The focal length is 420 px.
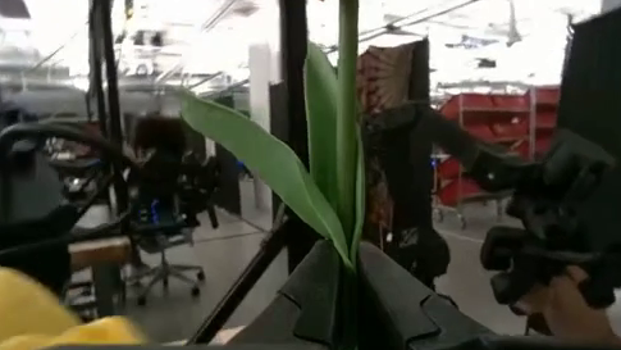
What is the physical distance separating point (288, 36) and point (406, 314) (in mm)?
561

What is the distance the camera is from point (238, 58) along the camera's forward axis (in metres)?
5.21

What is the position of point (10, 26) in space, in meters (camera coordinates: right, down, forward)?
(-3.057, -1.514, 4.220)

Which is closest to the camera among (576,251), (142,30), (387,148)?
(576,251)

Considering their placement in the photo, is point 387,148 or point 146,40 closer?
point 387,148

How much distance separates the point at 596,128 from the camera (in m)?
1.94

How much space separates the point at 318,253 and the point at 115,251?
1598 mm

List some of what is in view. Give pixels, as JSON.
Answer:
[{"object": "long leaf", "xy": [266, 160]}]

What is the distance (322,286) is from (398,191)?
26.20 inches

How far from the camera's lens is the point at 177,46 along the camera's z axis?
16.747 ft

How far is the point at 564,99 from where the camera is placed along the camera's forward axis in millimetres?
2134

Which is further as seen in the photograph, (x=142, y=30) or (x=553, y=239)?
(x=142, y=30)

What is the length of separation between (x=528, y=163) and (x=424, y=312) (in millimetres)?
589

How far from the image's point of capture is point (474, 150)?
2.041 ft

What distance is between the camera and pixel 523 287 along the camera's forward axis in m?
0.52

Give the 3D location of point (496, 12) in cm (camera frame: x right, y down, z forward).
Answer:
(198.2, -173.6, 448.2)

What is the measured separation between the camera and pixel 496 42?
15.022 feet

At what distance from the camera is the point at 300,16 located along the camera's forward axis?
584mm
